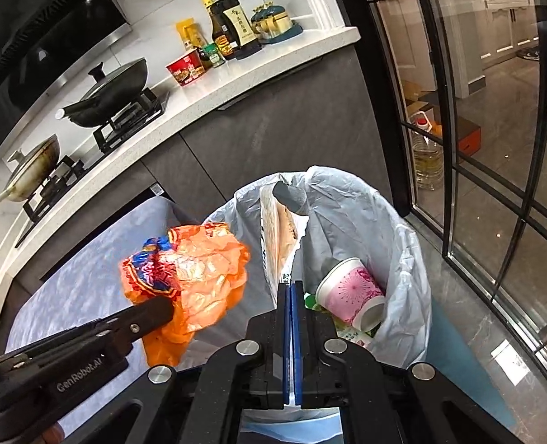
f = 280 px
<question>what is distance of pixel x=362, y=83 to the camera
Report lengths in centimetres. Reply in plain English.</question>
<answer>Seen from the camera, pixel x=362, y=83 lies at a depth of 68 cm.</answer>
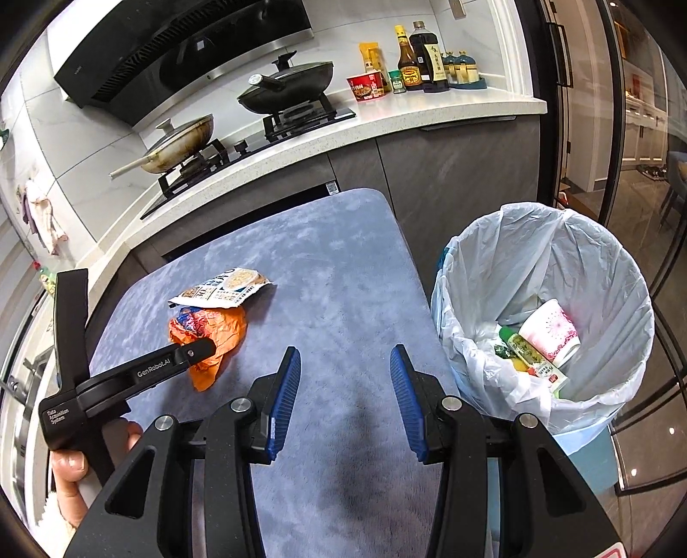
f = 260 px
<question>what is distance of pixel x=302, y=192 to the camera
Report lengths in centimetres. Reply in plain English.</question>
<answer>Seen from the camera, pixel x=302, y=192 lies at a depth of 62 cm.</answer>
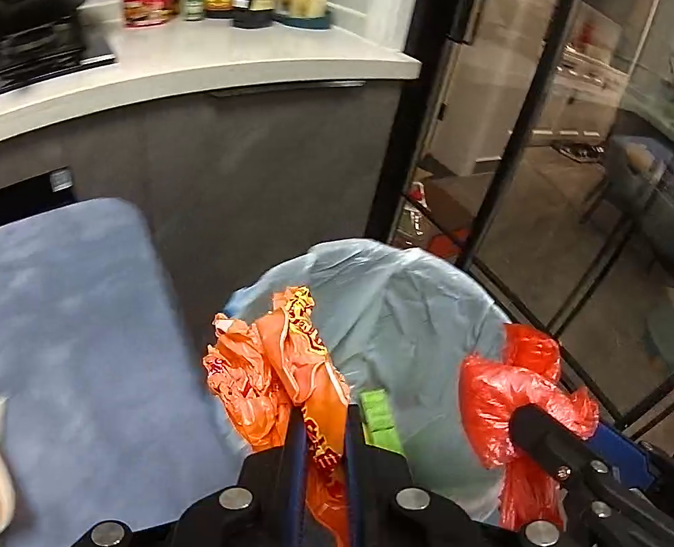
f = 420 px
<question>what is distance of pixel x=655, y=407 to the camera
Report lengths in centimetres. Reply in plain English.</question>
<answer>Seen from the camera, pixel x=655, y=407 lies at a depth of 55 cm.</answer>
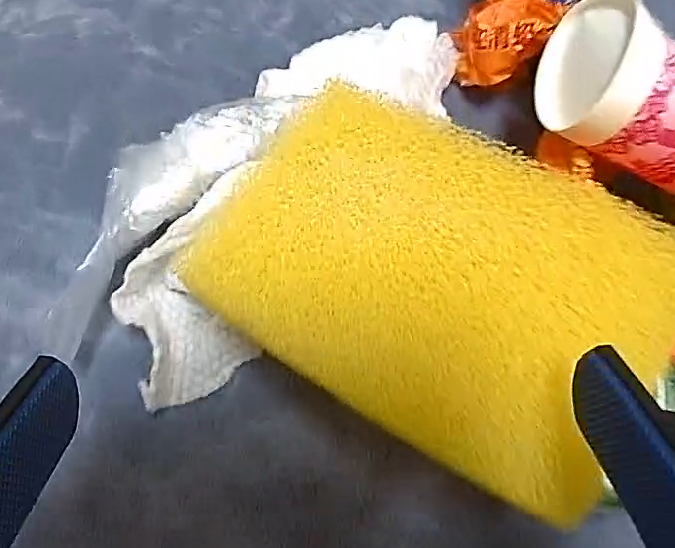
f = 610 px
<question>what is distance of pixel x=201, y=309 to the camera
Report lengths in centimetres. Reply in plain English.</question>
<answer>Seen from the camera, pixel x=201, y=309 lies at a depth of 19 cm.</answer>
